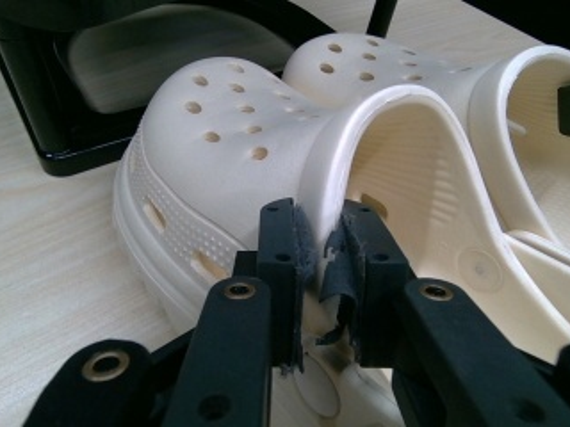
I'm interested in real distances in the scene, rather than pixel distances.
Distance, the spot at (524, 123) to the spot at (399, 105)? -> 110 mm or so.
How far does the camera sit from the spot at (417, 134)? -> Depth: 127 mm.
How much distance lies between the spot at (317, 70) and the spot at (417, 134), point to point? -> It's about 98 mm.
Please compute the straight-line distance between the spot at (310, 70) and the spot at (18, 200). -> I get 173 mm.
